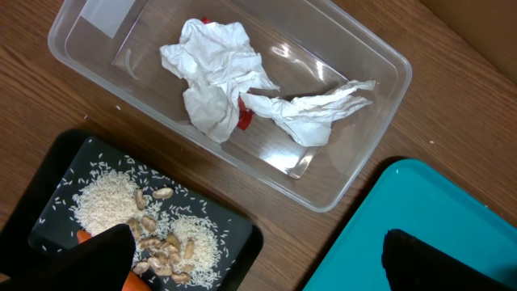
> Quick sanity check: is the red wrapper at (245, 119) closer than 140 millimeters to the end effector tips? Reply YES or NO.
NO.
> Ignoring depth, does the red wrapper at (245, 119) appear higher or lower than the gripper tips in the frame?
Higher.
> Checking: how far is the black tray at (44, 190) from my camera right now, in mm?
322 millimeters.
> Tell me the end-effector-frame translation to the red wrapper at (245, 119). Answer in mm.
18 millimeters to the left, then 38 millimeters down, then 229 millimeters forward.
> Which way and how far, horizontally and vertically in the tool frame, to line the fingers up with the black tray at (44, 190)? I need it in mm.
267 millimeters to the left, then 118 millimeters down.
